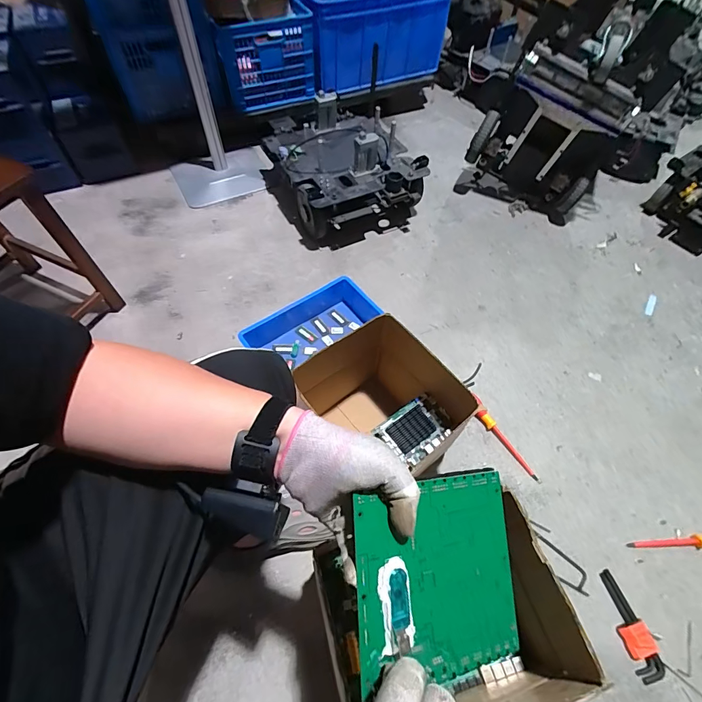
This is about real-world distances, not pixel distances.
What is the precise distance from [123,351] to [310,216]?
3.334 feet

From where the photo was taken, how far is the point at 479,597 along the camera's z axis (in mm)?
326

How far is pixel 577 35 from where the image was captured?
112.8cm

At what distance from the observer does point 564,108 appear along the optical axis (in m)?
1.19

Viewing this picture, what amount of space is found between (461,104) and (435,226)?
1.05 meters

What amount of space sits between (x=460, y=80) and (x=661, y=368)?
177.1 cm

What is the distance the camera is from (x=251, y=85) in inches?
55.19

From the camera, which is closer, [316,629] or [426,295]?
[316,629]

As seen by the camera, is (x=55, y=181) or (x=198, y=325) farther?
(x=55, y=181)

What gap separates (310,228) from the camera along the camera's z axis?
130.0 centimetres

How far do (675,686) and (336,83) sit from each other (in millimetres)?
2300

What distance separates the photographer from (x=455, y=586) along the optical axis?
31.8 cm

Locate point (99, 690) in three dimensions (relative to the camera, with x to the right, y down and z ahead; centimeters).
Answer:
(-20.2, 27.3, 30.5)

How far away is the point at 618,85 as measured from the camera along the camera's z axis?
1076 millimetres

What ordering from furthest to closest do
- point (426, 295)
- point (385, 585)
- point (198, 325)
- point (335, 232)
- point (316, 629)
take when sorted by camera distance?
point (335, 232) → point (426, 295) → point (198, 325) → point (316, 629) → point (385, 585)

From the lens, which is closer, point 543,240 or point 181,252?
point 181,252

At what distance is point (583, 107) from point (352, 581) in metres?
1.48

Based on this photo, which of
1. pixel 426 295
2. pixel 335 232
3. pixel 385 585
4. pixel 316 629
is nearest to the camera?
pixel 385 585

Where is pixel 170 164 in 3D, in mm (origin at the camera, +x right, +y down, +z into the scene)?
(-694, -714, 1454)

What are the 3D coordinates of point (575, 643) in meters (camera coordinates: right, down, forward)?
(0.315, 0.410, 0.532)

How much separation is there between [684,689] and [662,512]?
0.31 meters

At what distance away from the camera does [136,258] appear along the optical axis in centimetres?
117.9

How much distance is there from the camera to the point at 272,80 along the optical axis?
4.814 ft
